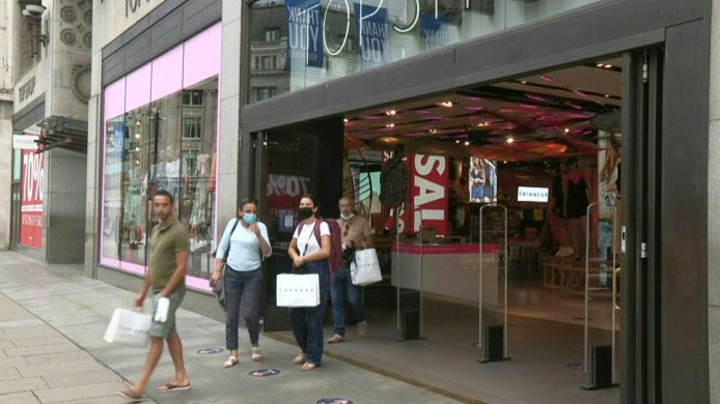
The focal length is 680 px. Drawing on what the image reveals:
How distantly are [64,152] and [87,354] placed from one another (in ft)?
51.3

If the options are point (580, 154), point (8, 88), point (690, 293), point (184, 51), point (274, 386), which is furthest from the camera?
point (8, 88)

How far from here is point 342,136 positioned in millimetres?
10052

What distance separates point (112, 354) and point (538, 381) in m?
4.78

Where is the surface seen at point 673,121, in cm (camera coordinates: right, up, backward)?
(201, 51, -430)

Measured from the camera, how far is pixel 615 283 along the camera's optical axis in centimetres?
684

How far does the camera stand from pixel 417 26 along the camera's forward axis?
23.0ft

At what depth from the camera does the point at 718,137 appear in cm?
401

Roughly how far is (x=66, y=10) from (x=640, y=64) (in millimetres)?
20604

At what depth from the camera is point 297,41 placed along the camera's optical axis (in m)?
9.22

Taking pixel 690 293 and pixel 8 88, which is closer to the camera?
pixel 690 293

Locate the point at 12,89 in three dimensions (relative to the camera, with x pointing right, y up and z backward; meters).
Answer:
(-14.36, 4.66, -28.11)

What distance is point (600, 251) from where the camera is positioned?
33.3 feet

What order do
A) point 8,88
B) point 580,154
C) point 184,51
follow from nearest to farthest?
point 184,51, point 580,154, point 8,88

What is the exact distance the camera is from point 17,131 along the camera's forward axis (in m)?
27.3

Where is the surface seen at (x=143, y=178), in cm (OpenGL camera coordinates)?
(-455, 49, -1427)

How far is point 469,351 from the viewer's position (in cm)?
797

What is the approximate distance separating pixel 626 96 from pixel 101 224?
14.9 m

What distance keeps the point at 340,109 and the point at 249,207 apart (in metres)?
1.50

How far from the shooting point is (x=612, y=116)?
7.55 meters

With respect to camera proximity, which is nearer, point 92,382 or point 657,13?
point 657,13

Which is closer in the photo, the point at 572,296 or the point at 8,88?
the point at 572,296

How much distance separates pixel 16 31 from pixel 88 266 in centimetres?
1487
